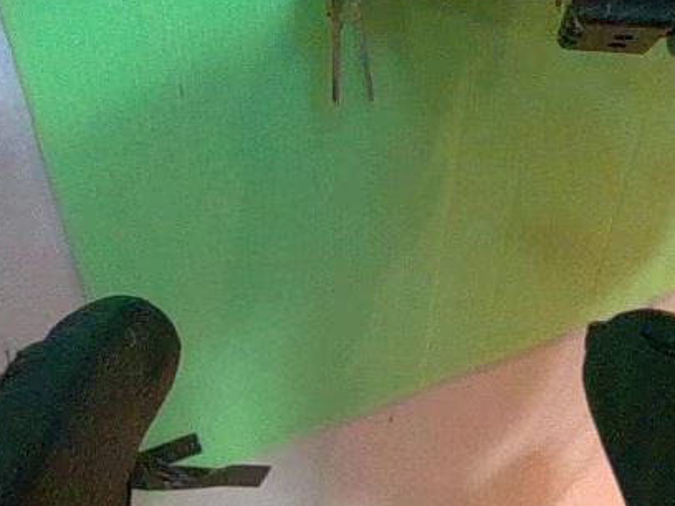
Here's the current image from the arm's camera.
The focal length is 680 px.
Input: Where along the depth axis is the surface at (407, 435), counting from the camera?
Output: It's roughly 412 millimetres from the lens.
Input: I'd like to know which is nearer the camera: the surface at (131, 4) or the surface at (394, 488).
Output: Pretty sure it's the surface at (131, 4).
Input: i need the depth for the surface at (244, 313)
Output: Close to 290 millimetres.
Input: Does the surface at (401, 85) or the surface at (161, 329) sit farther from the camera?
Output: That's the surface at (401, 85).
